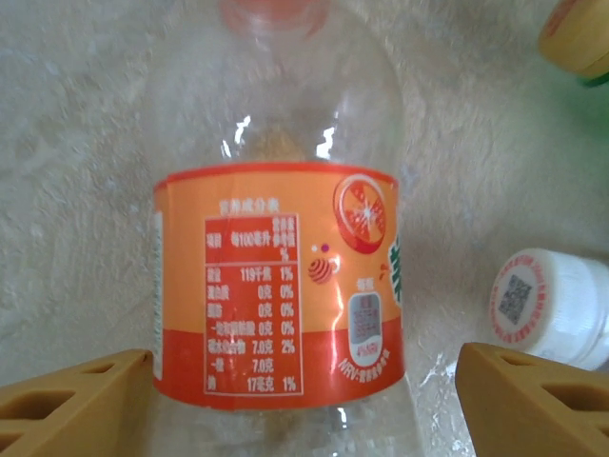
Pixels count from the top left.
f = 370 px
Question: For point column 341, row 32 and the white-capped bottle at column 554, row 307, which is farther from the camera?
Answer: point column 341, row 32

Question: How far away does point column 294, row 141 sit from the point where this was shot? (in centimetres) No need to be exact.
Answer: 13 centimetres

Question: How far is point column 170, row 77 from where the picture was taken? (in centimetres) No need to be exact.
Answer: 12 centimetres

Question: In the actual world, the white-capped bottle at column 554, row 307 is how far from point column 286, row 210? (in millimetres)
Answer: 70 millimetres

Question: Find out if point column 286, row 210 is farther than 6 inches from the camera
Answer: no

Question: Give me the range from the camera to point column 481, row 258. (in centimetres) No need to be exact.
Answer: 13 centimetres

